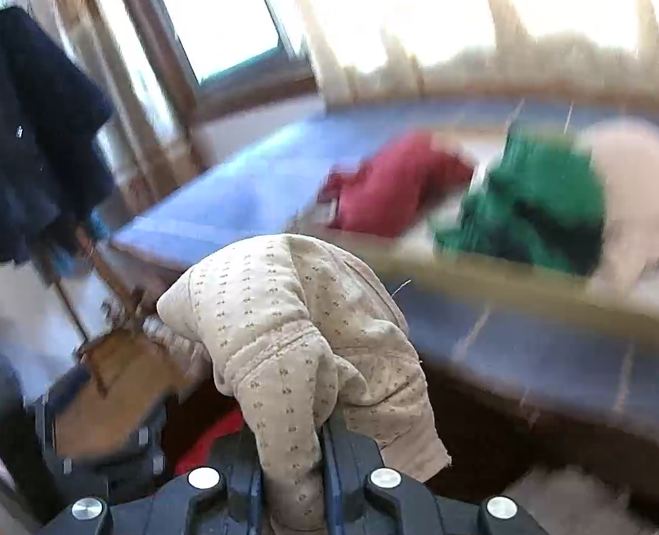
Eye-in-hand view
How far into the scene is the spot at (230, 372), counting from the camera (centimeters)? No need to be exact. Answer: approx. 9 centimeters
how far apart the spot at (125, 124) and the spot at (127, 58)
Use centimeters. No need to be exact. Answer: approx. 28 centimeters
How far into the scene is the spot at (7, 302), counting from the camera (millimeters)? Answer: approx. 1278 millimeters
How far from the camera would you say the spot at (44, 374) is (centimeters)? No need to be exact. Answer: approx. 143 centimeters
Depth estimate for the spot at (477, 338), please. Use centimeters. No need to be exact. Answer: approx. 21 centimeters
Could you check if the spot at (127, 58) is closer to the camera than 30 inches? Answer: nope
